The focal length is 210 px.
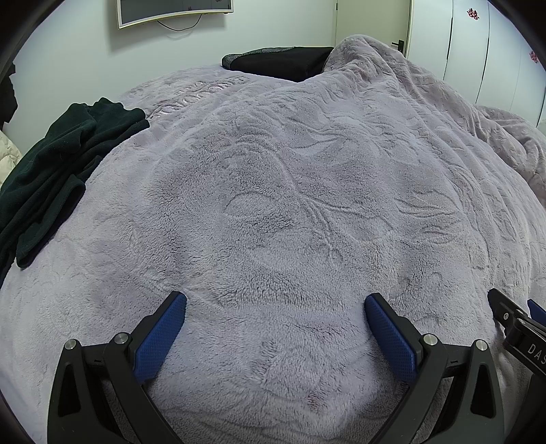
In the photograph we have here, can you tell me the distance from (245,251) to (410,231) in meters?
0.08

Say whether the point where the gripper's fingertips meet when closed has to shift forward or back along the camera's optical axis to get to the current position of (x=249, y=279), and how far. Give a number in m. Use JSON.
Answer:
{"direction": "back", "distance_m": 0.045}

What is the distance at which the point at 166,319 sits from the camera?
71 millimetres

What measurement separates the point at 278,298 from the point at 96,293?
0.313 ft

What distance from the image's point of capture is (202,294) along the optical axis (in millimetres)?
85

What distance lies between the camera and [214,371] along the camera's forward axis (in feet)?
0.21

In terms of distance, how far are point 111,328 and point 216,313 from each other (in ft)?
0.19

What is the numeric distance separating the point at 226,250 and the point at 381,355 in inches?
3.23

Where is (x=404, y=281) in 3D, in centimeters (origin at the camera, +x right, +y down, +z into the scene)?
(6.2, 2.4, 8.0)

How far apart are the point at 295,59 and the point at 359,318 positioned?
416 mm

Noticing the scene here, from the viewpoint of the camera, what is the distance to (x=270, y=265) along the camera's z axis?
0.09 m

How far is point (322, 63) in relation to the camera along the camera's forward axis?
1.016ft

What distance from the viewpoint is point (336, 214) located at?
0.315 feet

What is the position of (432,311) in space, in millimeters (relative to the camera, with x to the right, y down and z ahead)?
(74, 37, 69)

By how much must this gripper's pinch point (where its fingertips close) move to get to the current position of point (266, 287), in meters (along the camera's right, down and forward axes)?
(-0.002, -0.011, -0.045)

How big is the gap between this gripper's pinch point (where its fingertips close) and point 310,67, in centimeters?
37.2

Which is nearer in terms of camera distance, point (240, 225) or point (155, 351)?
point (155, 351)

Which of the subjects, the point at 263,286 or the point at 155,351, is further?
the point at 263,286

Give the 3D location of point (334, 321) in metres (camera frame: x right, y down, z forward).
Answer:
(0.026, 0.037, 0.077)

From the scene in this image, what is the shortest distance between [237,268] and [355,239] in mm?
54

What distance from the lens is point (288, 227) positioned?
9.4cm

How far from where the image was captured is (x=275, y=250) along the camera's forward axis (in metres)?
0.09

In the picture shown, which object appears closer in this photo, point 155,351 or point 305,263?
point 155,351

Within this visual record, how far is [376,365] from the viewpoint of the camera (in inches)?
2.53

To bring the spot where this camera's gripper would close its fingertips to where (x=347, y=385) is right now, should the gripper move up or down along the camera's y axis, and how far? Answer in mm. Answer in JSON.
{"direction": "down", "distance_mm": 25}
